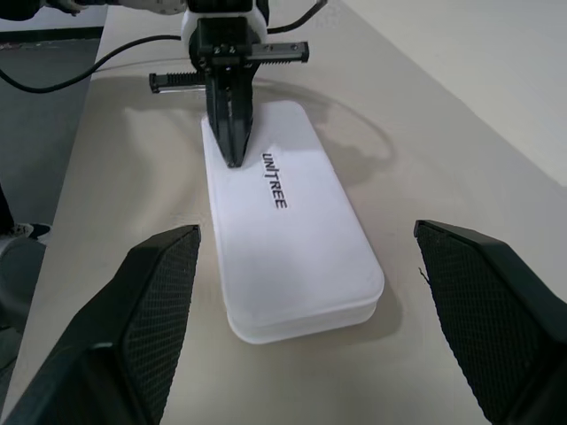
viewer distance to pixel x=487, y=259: 7 cm
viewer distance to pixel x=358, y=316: 19 cm
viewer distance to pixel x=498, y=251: 7 cm
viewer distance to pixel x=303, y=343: 19 cm
